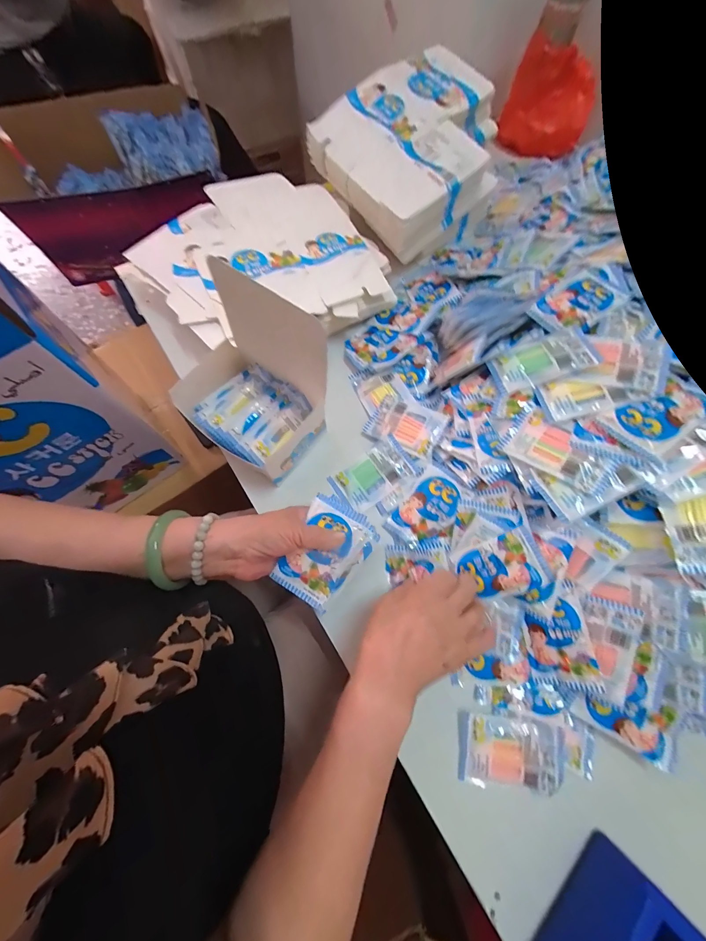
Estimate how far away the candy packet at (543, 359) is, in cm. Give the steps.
Edge pixels: (494, 377), (589, 344)
Physical size ≈ 11.6 cm
Apparent size = √((589 − 494)² + (377 − 344)²) = 101 px
Focal length ≈ 330 px
Distance = focal length × physical size ÷ apparent size = 330 × 11.6 ÷ 101 = 37.9 cm
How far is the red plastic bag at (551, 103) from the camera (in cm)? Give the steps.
Edge pixels: (572, 43), (529, 157)
Physical size ≈ 21.8 cm
Apparent size = √((572 − 529)² + (157 − 43)²) = 122 px
Distance = focal length × physical size ÷ apparent size = 330 × 21.8 ÷ 122 = 59.0 cm
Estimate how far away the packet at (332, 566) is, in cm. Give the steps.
Edge pixels: (355, 510), (291, 593)
Physical size ≈ 11.4 cm
Apparent size = √((355 − 291)² + (593 − 510)²) = 105 px
Distance = focal length × physical size ÷ apparent size = 330 × 11.4 ÷ 105 = 35.8 cm
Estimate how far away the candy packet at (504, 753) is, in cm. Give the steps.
Edge pixels: (458, 754), (564, 755)
Physical size ≈ 10.9 cm
Apparent size = √((564 − 458)² + (755 − 754)²) = 106 px
Distance = focal length × physical size ÷ apparent size = 330 × 10.9 ÷ 106 = 33.9 cm
